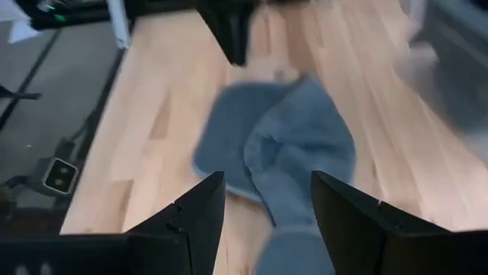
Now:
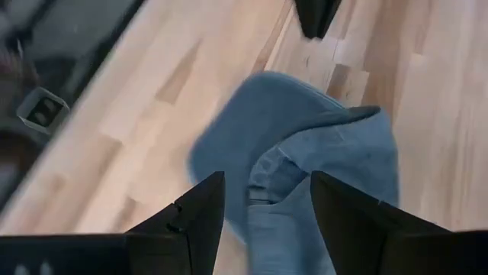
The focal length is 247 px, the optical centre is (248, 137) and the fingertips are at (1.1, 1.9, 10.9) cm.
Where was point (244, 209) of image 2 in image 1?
[247, 180]
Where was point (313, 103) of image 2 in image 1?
[268, 93]
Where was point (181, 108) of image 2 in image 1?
[173, 138]
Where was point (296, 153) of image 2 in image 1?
[270, 130]
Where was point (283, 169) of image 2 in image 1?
[266, 147]
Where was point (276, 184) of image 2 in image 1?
[264, 158]
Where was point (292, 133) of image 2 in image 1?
[261, 116]
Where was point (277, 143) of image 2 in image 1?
[255, 128]
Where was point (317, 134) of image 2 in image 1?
[278, 109]
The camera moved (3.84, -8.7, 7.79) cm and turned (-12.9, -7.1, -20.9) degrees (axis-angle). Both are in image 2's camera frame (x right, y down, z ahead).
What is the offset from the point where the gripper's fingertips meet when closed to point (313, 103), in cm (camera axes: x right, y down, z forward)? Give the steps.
Match in image 1: (268, 93)
Lens distortion: small
Without the rotation = (268, 93) rotated by (12.9, 7.1, 20.9) degrees = (328, 49)
Shift in y = 49 - 103 = -54 px
Pixels from centre = 49 - 137 = -88 px
Depth = (focal length * move down - pixels from centre * move ahead) / shift = (247 * (-8.7) - (-88) * 7.79) / (-54) = (-2148.9 - (-685.52)) / (-54) = -1463.38 / (-54) = 27.1 cm
Right of the camera = (x - centre x) * depth / focal length = (313 - 248) * 27.1 / 247 = 7.1 cm
Down from the camera = (y - centre y) * depth / focal length = (103 - 137) * 27.1 / 247 = -3.7 cm
From the fingertips = (right, down, depth) - fingertips = (7.1, -3.7, 27.1) - (1.1, 1.9, 10.9) = (6.0, -5.6, 16.2) cm
Between the fingers? no
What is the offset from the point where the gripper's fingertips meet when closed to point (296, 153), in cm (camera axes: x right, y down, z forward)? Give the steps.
Match in image 1: (270, 130)
Lens distortion: small
Without the rotation = (270, 130) rotated by (12.9, 7.1, 20.9) degrees = (313, 88)
Shift in y = 88 - 153 = -65 px
Pixels from centre = 88 - 137 = -49 px
Depth = (focal length * move down - pixels from centre * move ahead) / shift = (247 * (-8.7) - (-49) * 7.79) / (-65) = (-2148.9 - (-381.71)) / (-65) = -1767.19 / (-65) = 27.2 cm
Right of the camera = (x - centre x) * depth / focal length = (296 - 248) * 27.2 / 247 = 5.3 cm
Down from the camera = (y - centre y) * depth / focal length = (153 - 137) * 27.2 / 247 = 1.8 cm
From the fingertips = (right, down, depth) - fingertips = (5.3, 1.8, 27.2) - (1.1, 1.9, 10.9) = (4.2, -0.1, 16.3) cm
Between the fingers? no
